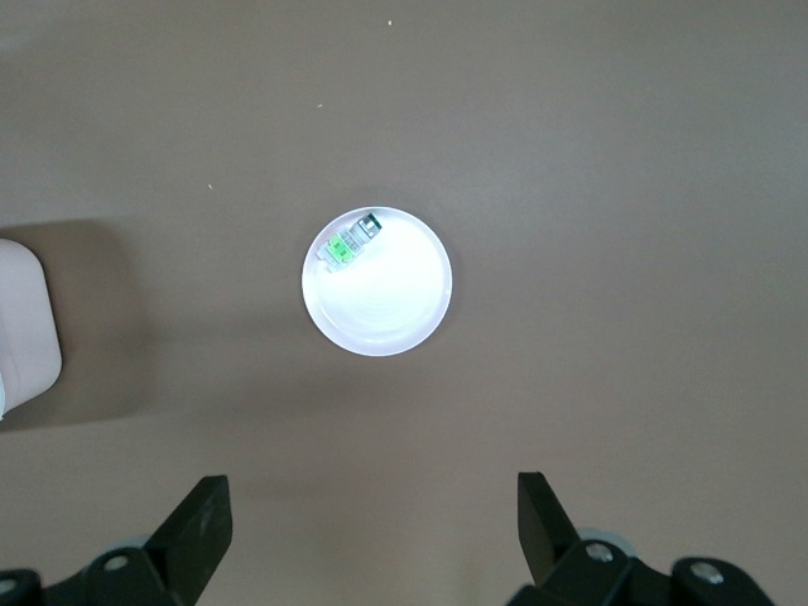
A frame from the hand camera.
Move the end effector until it points at the green-and-white pushbutton switch — how far in each direction, sideways and vertical? I need it in centimetres. A rough figure will do. Don't use digits.
left: six centimetres / up: eight centimetres

What's the remaining forward stroke to the green-and-white pushbutton switch? I need it in centimetres. A rough figure will do. Don't use digits.
forty-three centimetres

